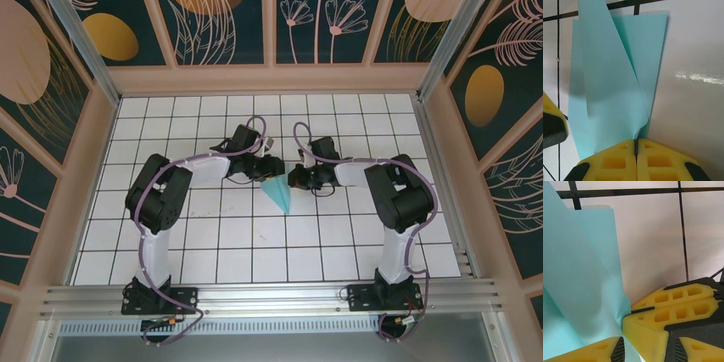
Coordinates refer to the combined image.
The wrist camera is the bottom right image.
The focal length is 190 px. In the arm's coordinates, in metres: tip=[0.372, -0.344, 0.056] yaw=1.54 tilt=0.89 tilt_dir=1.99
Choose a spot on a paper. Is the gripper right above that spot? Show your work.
Paper: pixel (550, 293)
Going straight down, the gripper lands at: (603, 325)
Offset right in the picture ≈ -0.029 m
Offset up in the picture ≈ 0.025 m
Picture right, in the arm's axes = (cos(yaw), sin(yaw)) = (cos(1.54), sin(1.54)) = (0.031, 1.000)
Picture up, in the arm's axes = (-sin(yaw), cos(yaw)) = (-1.000, 0.031)
Move = offset right × picture right + offset up × picture up = -0.029 × (0.031, 1.000) + 0.025 × (-1.000, 0.031) = (-0.026, -0.028) m
Goal = tip + move = (0.372, -0.344) + (-0.026, -0.028) = (0.346, -0.372) m
Length of the move = √((-0.026)² + (-0.028)²) = 0.038 m
Lined up (within 0.02 m)? 0.038 ≥ 0.02, so no
